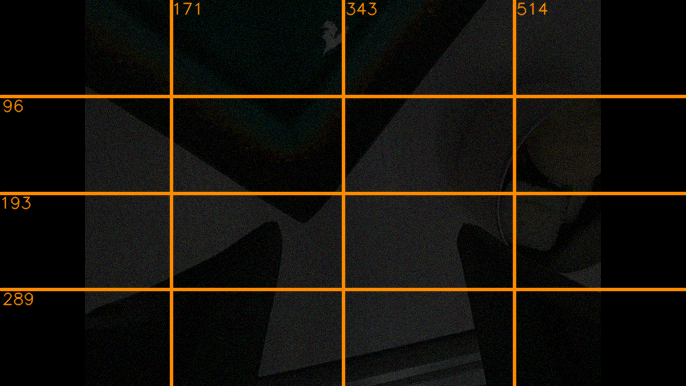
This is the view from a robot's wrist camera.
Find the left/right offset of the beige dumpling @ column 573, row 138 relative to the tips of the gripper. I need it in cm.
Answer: right 11.5
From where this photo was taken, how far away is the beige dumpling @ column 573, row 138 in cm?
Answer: 24.3
